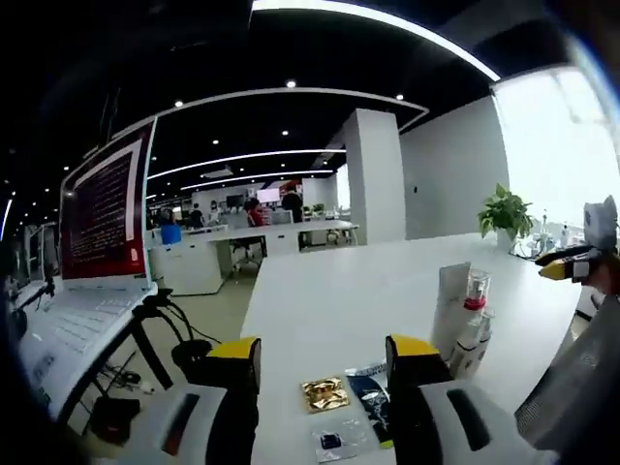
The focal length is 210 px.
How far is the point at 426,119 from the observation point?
103.12 inches

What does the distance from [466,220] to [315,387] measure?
2905mm

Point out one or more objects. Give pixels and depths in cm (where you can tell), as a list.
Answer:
- upright white tube [451, 298]: 21.4 cm
- red collar [474, 304]: 21.5 cm
- blue label [333, 442]
- gold sachet [325, 394]: 24.4 cm
- white table [329, 291]: 63.7 cm
- red-lit monitor [102, 213]

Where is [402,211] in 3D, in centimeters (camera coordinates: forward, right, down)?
(287.6, 125.0, -49.2)

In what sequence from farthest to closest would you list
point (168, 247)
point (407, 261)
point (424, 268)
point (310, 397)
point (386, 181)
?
point (386, 181) → point (168, 247) → point (407, 261) → point (424, 268) → point (310, 397)

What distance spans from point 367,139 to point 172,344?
338.0 cm

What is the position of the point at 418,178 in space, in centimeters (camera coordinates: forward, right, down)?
(316.2, 174.9, -115.3)

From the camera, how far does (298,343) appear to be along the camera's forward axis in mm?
381

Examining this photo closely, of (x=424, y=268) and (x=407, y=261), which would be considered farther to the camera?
(x=407, y=261)

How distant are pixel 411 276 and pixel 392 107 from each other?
3241 millimetres

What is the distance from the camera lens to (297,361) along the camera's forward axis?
32.5cm

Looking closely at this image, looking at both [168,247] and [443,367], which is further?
[168,247]

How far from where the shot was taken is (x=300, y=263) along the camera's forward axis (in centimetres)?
99.2

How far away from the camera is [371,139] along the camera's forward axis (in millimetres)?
2629

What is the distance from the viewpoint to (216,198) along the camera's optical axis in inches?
191.80

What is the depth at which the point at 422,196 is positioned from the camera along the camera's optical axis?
10.254ft

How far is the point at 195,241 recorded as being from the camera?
232.3 centimetres

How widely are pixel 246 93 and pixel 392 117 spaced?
2.21 metres
